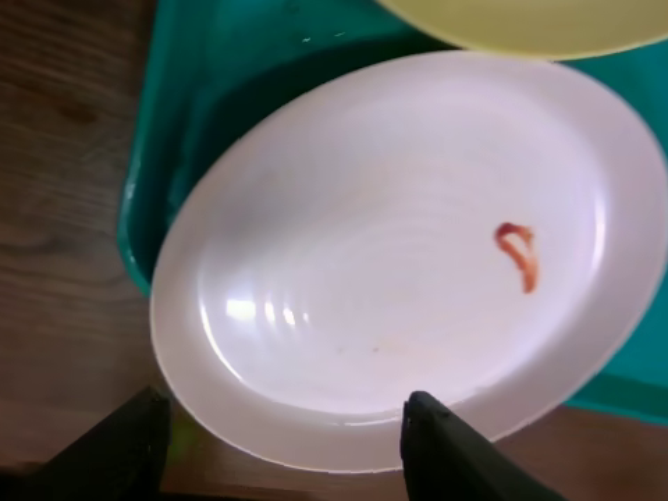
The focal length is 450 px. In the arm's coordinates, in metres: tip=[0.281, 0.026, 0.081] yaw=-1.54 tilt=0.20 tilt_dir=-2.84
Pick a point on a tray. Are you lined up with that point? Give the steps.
Tray: at (245, 53)
Going straight down, the gripper lands at: (273, 217)
Error right in the image ≈ -0.007 m
Error up in the image ≈ 0.050 m
Image right, in the arm's axes = (cos(yaw), sin(yaw)) = (cos(-1.54), sin(-1.54)) = (0.031, -1.000)
Image up, in the arm's axes = (-sin(yaw), cos(yaw)) = (1.000, 0.031)
Move = error right × image right + error up × image up = -0.007 × (0.031, -1.000) + 0.050 × (1.000, 0.031) = (0.050, 0.009) m
New position = tip + move = (0.281, 0.026) + (0.050, 0.009) = (0.331, 0.035) m
Distance to move = √(0.050² + 0.009²) = 0.051 m
Lined up (within 0.02 m)? 0.051 ≥ 0.02, so no
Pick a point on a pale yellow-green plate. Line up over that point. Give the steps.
Pale yellow-green plate: at (529, 28)
Going straight down, the gripper lands at: (273, 217)
Error right in the image ≈ 0.069 m
Error up in the image ≈ 0.060 m
Image right, in the arm's axes = (cos(yaw), sin(yaw)) = (cos(-1.54), sin(-1.54)) = (0.031, -1.000)
Image up, in the arm's axes = (-sin(yaw), cos(yaw)) = (1.000, 0.031)
Move = error right × image right + error up × image up = 0.069 × (0.031, -1.000) + 0.060 × (1.000, 0.031) = (0.062, -0.067) m
New position = tip + move = (0.281, 0.026) + (0.062, -0.067) = (0.343, -0.041) m
Distance to move = √(0.062² + (-0.067)²) = 0.091 m
Lined up before the move (within 0.02 m)? 0.091 ≥ 0.02, so no
